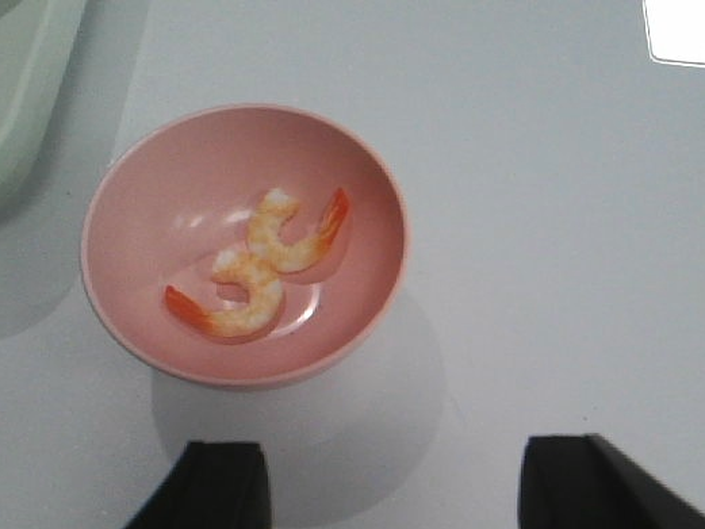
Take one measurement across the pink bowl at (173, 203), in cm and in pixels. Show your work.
True size ≈ 13.1 cm
Edges: (81, 246), (406, 246)
Size in the image = 406 − 81 = 325 px
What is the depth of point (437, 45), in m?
0.41
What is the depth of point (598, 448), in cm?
10.3
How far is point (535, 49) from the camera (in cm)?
40.9
